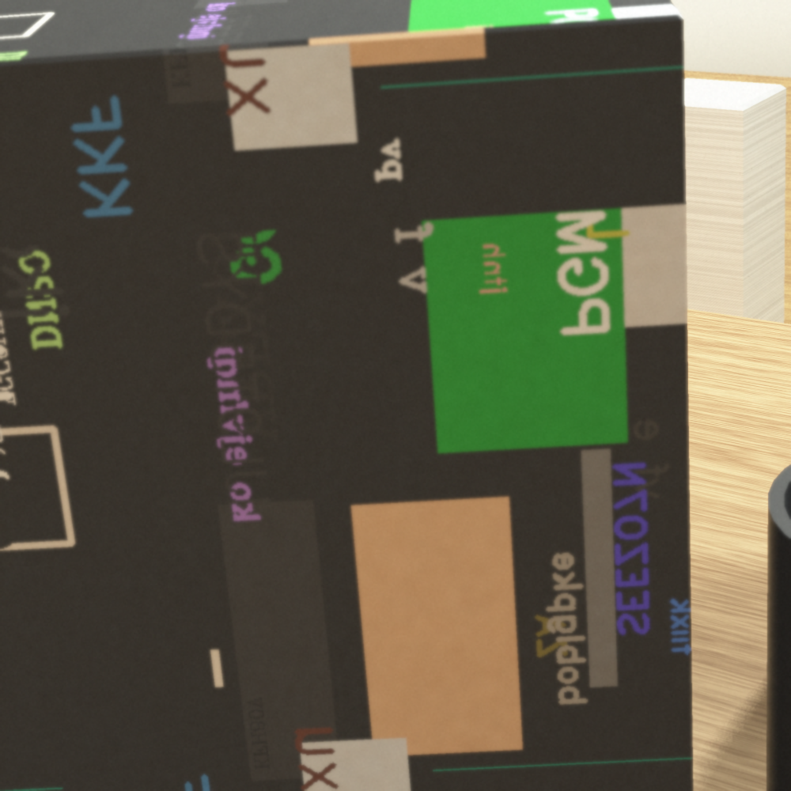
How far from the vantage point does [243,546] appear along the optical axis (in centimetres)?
31.9

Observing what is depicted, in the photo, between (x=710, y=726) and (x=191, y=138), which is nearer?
(x=191, y=138)

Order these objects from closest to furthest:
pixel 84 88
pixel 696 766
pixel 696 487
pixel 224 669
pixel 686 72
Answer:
pixel 84 88, pixel 224 669, pixel 696 766, pixel 696 487, pixel 686 72

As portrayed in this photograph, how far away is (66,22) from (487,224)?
8.6cm

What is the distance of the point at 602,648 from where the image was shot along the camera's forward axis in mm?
325

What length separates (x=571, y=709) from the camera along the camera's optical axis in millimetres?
330

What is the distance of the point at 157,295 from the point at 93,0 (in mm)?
71

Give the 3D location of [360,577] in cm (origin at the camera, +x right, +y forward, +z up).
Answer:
(-0.6, 32.1, -3.3)

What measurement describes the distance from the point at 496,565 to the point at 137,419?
69mm

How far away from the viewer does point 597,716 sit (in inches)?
13.02

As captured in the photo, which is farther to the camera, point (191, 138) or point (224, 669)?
point (224, 669)

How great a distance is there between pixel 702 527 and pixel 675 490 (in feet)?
0.87

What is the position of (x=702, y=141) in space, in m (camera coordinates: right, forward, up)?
(0.294, 1.710, 0.243)

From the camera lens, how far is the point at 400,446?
0.31 m

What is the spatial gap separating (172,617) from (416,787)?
5.7 cm

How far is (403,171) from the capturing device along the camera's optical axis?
0.960 ft

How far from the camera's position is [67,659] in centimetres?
32.9

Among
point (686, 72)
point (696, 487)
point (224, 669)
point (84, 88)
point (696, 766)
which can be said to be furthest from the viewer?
point (686, 72)

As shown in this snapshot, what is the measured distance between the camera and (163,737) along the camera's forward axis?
0.34m

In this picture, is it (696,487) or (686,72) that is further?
(686,72)

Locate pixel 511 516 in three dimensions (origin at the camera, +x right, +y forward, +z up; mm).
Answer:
(21, 316, -21)

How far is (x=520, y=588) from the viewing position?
32.1cm
